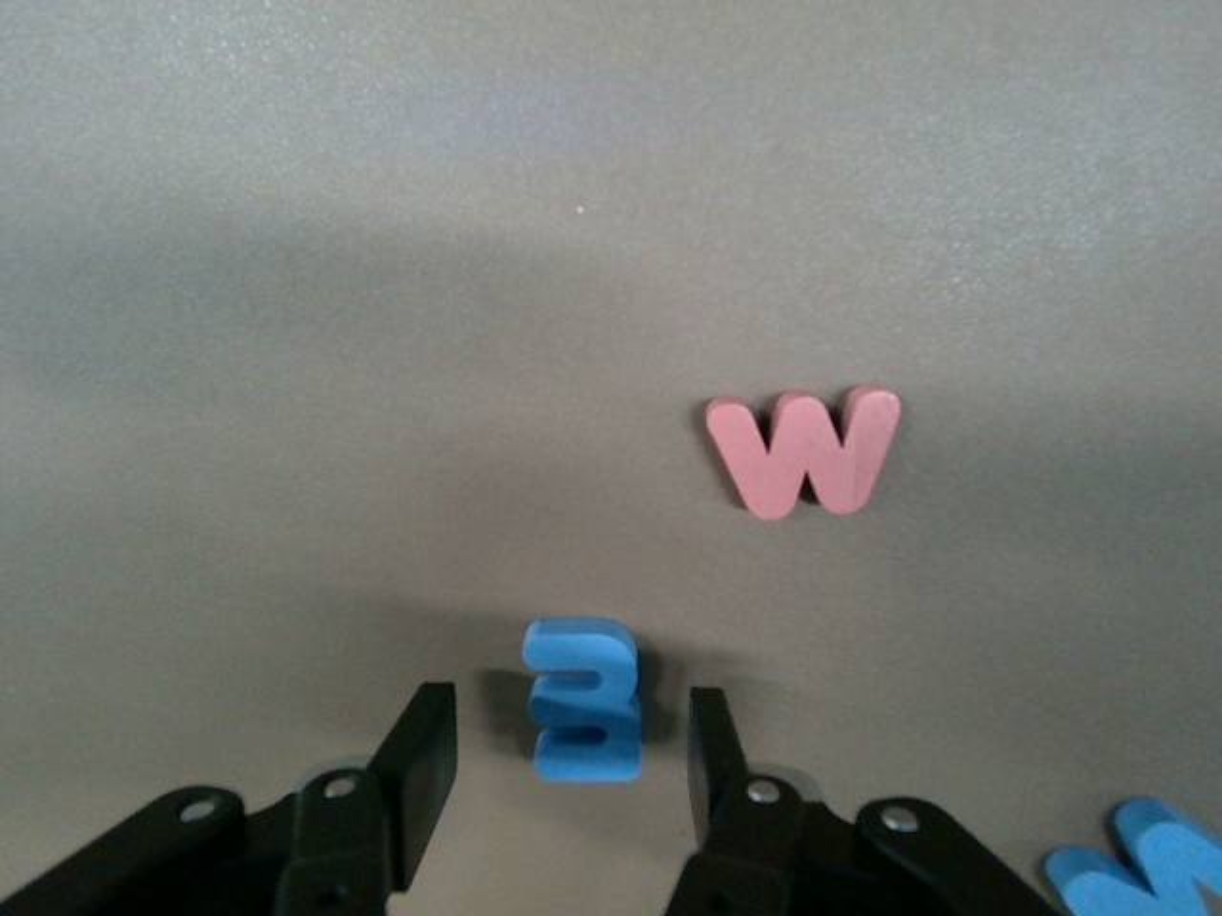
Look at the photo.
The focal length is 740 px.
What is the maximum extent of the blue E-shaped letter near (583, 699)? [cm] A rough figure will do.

4 cm

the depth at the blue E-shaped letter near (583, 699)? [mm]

154 mm

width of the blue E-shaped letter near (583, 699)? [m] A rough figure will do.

0.02 m

